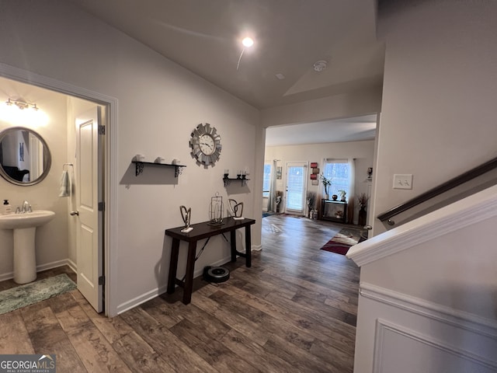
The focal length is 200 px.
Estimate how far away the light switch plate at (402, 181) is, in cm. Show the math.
Opposite edges: (392, 181), (412, 181)
Real span ≈ 18.0 cm
Span in the image = 412 - 392 = 20 px
Depth = focal length * real span / span in the image = 200 * 18.0 / 20 = 180.0 cm
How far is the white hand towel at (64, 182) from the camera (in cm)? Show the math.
Opposite edges: (67, 170), (64, 197)
Real span ≈ 36.5 cm
Span in the image = sqrt((67 - 64)^2 + (197 - 170)^2) = 27 px
Depth = focal length * real span / span in the image = 200 * 36.5 / 27 = 270.4 cm
